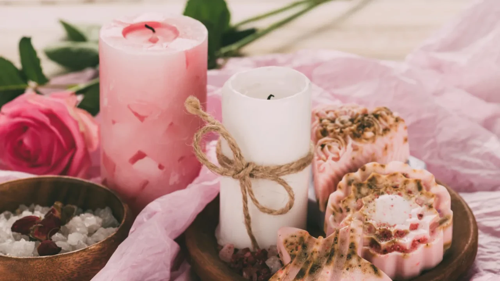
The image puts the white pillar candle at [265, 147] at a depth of 60.5 cm.
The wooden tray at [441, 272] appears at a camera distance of 59.7 cm.
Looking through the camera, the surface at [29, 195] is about 66.4 cm away.
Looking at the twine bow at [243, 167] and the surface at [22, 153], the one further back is the surface at [22, 153].
